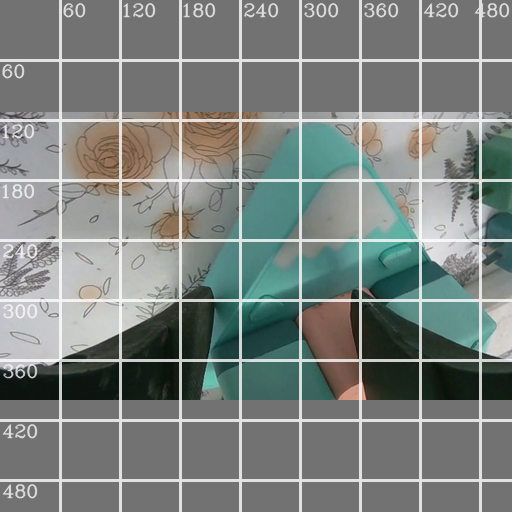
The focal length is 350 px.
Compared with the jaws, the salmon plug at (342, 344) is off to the right.
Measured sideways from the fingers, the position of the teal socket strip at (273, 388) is 3 millimetres left.
